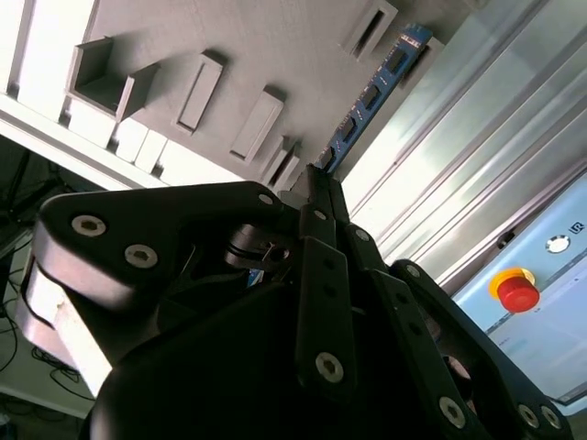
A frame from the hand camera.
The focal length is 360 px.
What distance is the surface at [337, 319] from the camera at, in cm?
approximately 7.8 cm
Which is closer to the camera if you compare the red stop button seen at [515, 291] and the ram seen at [371, 92]?
the ram
How much more depth does the tray seen at [230, 47] have than the surface at [237, 352], in cm?
approximately 17.6 cm
I want to know how far the surface at [27, 200] is from the camera. I need it in cm.
approximately 99.3 cm
Is the surface at [530, 103] less than 40 cm away from where the picture was taken?
yes
